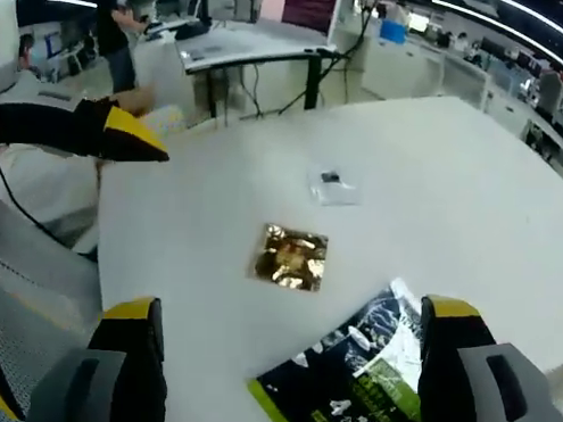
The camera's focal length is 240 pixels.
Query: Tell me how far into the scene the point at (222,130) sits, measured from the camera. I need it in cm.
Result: 37.6 centimeters
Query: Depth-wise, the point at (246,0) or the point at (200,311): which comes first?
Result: The point at (200,311)
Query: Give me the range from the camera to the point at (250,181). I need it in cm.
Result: 29.3 centimeters
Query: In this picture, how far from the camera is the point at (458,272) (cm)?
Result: 20.8 centimeters
